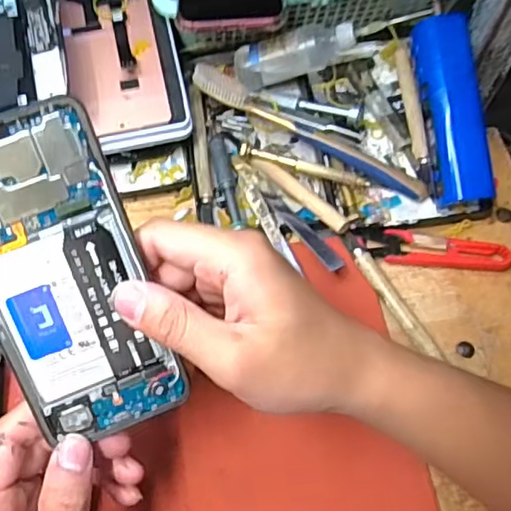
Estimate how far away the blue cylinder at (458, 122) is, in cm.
41.1
